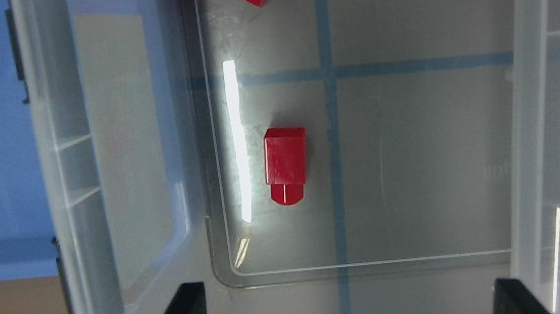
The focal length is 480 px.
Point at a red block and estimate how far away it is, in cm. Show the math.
Position in the image: (284, 164)
Edge pixels: (285, 127), (285, 204)
Span in pixels = 204 - 127 = 77 px
Real span ≈ 6.4 cm
Depth = focal length · real span / span in pixels = 480 · 6.4 / 77 = 39.9 cm
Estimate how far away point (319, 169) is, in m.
0.409
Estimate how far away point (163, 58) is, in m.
0.350
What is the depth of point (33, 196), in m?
0.417
